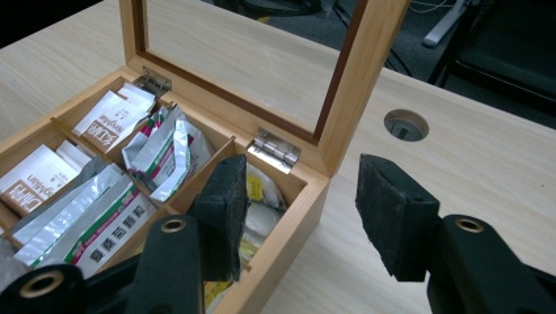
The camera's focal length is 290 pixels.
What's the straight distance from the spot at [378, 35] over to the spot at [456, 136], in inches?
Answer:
9in.
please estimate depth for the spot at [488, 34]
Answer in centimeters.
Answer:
79cm.
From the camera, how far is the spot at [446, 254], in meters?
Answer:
0.06m.
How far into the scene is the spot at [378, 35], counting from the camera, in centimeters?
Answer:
15cm.
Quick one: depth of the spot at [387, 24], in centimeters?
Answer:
14cm.
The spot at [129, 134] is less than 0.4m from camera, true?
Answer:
Yes.
